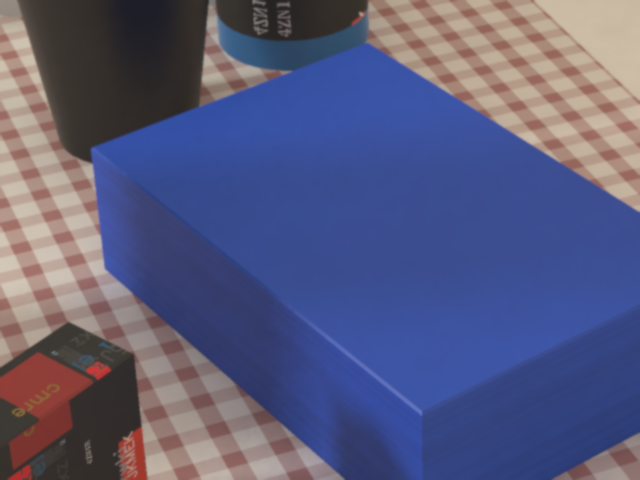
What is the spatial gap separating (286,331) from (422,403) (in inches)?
2.76

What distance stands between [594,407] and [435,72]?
0.884 ft

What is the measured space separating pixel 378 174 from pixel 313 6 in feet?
0.595

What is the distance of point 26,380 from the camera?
2.043 ft

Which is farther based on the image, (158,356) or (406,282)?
(158,356)

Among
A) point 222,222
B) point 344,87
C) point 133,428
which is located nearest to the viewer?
point 133,428

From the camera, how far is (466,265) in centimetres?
68.9

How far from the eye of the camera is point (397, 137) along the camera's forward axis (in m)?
0.758

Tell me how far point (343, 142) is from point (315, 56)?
16.4cm

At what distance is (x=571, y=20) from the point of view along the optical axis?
2.391 meters

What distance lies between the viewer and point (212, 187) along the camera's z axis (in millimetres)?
734

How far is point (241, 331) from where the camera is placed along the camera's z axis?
0.710 m

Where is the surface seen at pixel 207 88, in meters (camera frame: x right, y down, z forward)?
(-0.049, -0.067, 0.905)

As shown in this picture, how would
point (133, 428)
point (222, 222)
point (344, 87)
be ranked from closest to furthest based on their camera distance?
point (133, 428) → point (222, 222) → point (344, 87)

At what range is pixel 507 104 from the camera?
0.885 m

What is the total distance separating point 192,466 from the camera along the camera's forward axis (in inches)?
27.31

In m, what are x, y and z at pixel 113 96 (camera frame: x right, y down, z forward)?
(-0.083, -0.058, 0.829)

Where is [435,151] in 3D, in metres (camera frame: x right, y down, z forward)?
(0.042, -0.032, 0.749)

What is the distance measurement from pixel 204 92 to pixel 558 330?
0.292 meters

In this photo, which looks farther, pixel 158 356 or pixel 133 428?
pixel 158 356

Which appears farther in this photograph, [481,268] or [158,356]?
[158,356]

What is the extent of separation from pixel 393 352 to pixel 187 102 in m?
0.234

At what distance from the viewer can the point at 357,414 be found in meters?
0.660
